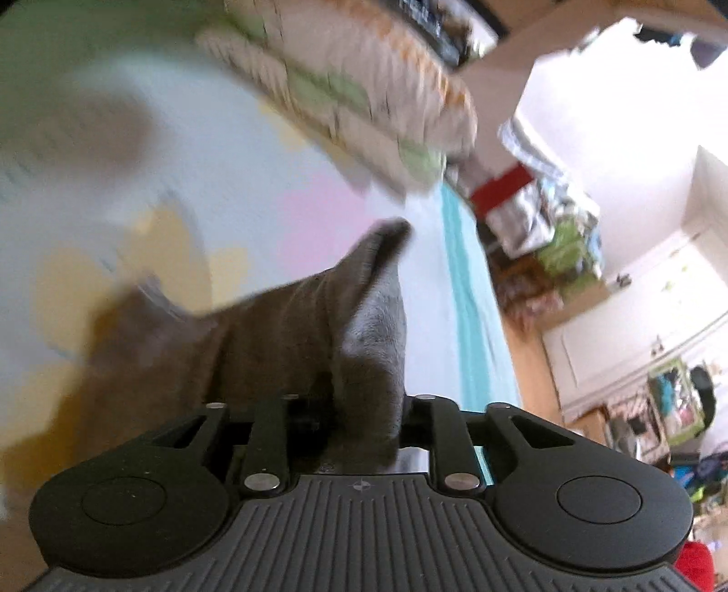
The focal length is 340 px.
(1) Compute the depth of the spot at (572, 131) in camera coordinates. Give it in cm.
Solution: 147.6 cm.
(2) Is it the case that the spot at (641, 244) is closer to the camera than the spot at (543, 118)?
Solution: No.
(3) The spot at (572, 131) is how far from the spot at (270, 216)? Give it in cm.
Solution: 193.8 cm.
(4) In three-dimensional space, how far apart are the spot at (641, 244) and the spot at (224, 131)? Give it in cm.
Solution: 264.2 cm.
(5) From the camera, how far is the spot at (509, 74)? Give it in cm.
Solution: 80.6 cm.
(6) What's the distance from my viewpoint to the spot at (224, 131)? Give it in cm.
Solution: 41.1 cm.
